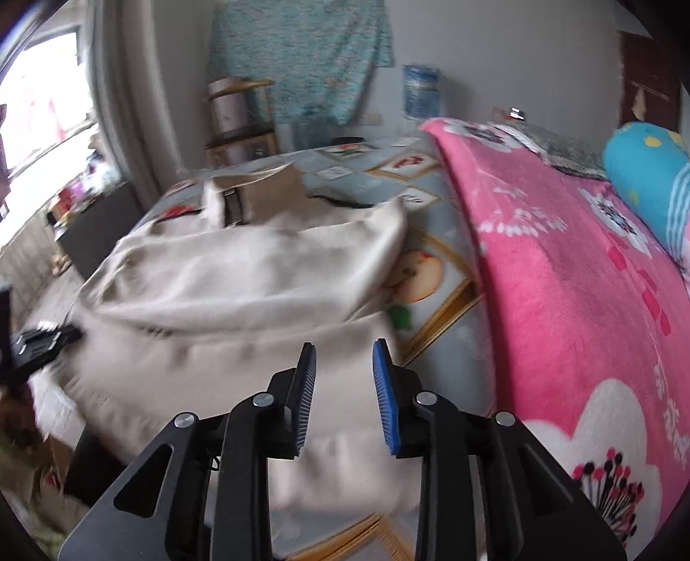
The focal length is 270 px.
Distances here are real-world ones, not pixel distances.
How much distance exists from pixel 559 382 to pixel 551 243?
0.180 meters

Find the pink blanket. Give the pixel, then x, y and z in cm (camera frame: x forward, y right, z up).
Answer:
(560,302), at (18.4, 20.3, -1.5)

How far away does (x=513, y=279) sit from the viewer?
9.24 inches

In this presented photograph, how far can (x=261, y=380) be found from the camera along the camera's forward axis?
18.6 cm

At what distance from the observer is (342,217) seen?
344 millimetres

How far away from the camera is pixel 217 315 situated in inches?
8.17

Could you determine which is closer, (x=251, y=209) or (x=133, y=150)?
(x=251, y=209)

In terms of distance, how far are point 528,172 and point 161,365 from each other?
0.658 metres

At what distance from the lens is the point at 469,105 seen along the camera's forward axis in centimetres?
144.0

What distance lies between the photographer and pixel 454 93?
1401 mm

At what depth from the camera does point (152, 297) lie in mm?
264

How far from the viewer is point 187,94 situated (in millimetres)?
1222

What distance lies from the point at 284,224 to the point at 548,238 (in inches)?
13.35

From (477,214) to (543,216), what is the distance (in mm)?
104

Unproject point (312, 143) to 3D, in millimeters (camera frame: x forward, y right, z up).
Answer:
(1656, -206, 989)

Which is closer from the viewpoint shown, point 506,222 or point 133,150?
point 506,222

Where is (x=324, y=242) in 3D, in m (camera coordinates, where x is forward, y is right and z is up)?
(0.291, -0.018, 0.048)

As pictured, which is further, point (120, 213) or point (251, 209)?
point (120, 213)
